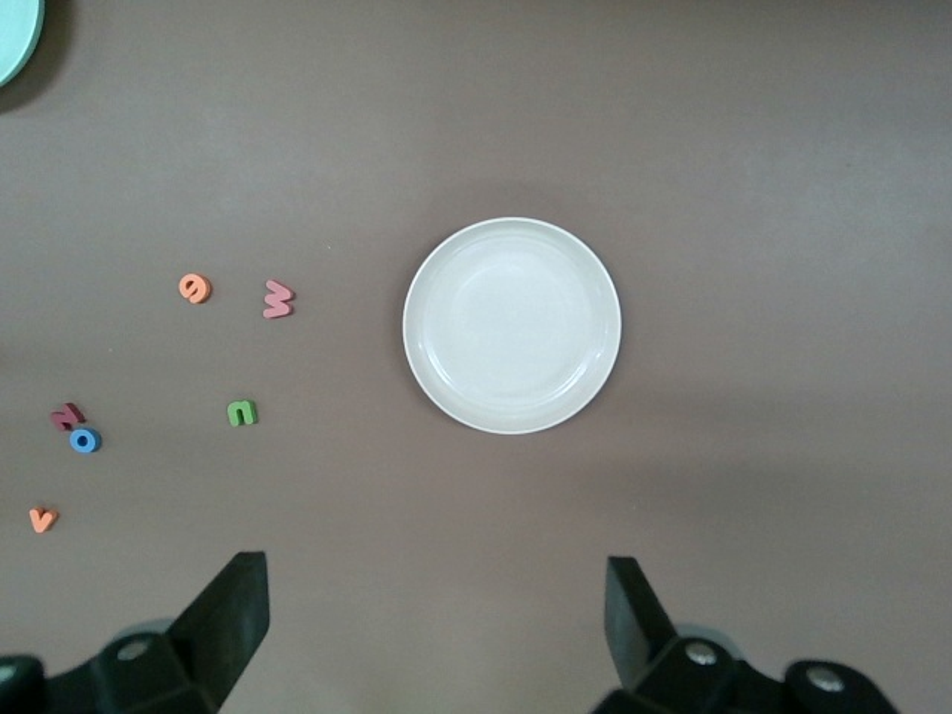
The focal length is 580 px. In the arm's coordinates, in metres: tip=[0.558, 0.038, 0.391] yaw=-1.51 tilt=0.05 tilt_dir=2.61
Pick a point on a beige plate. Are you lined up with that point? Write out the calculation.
Beige plate: at (510, 325)
Going straight down, the gripper lands at: (474, 359)
Error right in the picture ≈ 0.035 m
Error up in the picture ≈ 0.032 m
Picture right, in the arm's axes = (cos(yaw), sin(yaw)) = (cos(-1.51), sin(-1.51)) = (0.061, -0.998)
Picture up, in the arm's axes = (-sin(yaw), cos(yaw)) = (0.998, 0.061)
Move = error right × picture right + error up × picture up = 0.035 × (0.061, -0.998) + 0.032 × (0.998, 0.061) = (0.034, -0.033) m
Target = tip + move = (0.558, 0.038) + (0.034, -0.033) = (0.592, 0.005) m
Length of the move = √(0.034² + (-0.033)²) = 0.047 m
Lined up (within 0.02 m)? 0.047 ≥ 0.02, so no
